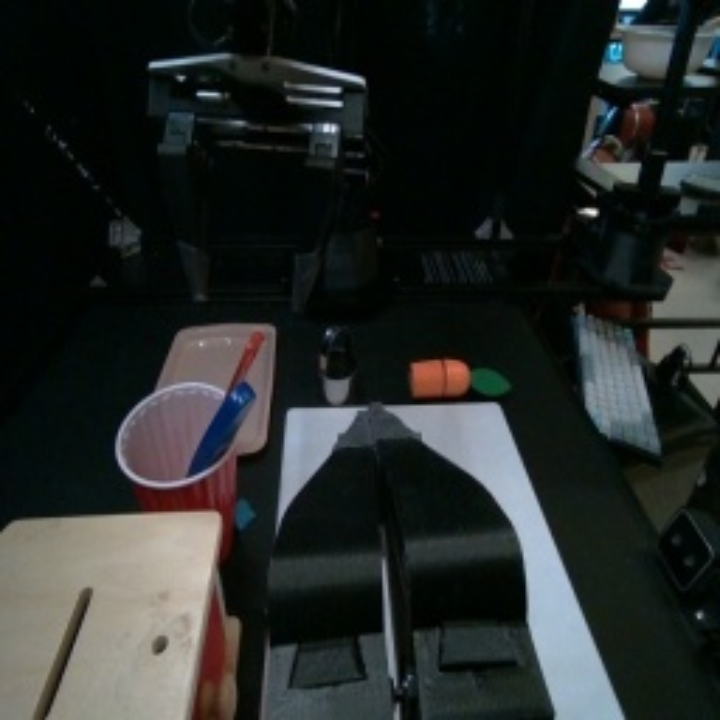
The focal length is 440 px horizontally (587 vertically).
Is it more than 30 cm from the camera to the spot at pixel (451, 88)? yes
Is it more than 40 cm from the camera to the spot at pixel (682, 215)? yes
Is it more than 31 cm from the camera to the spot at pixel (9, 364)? yes
